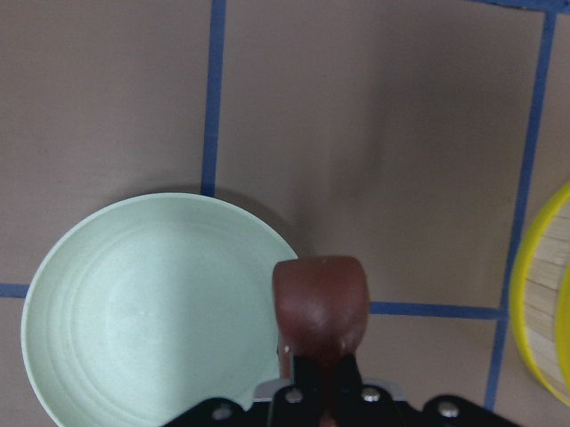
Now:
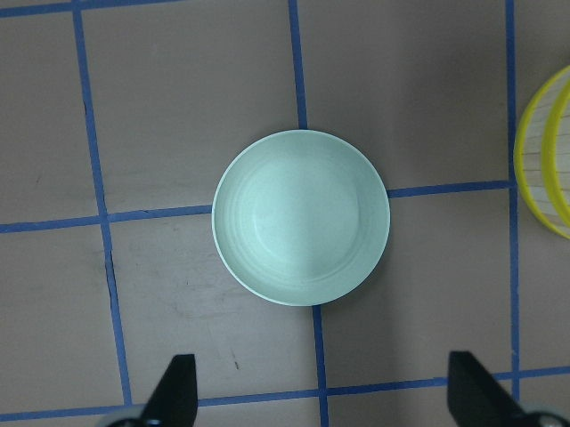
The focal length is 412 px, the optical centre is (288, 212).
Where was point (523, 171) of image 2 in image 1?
[522, 303]
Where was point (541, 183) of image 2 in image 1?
[552, 337]
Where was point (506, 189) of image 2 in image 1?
[493, 322]
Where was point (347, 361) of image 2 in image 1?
out of view
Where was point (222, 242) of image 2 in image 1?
[39, 355]
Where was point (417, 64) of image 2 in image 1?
[397, 119]
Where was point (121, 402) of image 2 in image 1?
out of view
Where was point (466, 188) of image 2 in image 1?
[438, 312]
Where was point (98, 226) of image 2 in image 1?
out of view
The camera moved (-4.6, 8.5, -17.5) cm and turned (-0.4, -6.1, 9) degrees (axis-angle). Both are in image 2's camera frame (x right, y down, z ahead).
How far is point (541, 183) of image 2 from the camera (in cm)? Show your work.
Match in image 1: (552, 337)
Lens distortion: small
With the camera's turn undone = (552, 337) rotated by (0.4, 6.1, -9) degrees = (636, 294)
Parallax in y = 294 − 183 = 111 px
Pixels from centre = 294 − 212 = 82 px
Depth = (focal length × move down − pixels from centre × move ahead) ÷ parallax = (412 × 8.5 − 82 × (-17.5)) ÷ 111 = (3502 − (-1435)) ÷ 111 = 4937 ÷ 111 = 44.5 cm
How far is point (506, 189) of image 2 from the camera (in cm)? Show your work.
Match in image 1: (493, 322)
Lens distortion: small
With the camera's turn undone = (493, 322) rotated by (0.4, 6.1, -9) degrees = (566, 287)
Parallax in y = 287 − 189 = 98 px
Pixels from centre = 287 − 212 = 75 px
Depth = (focal length × move down − pixels from centre × move ahead) ÷ parallax = (412 × 8.5 − 75 × (-17.5)) ÷ 98 = (3502 − (-1312.5)) ÷ 98 = 4814.5 ÷ 98 = 49.1 cm
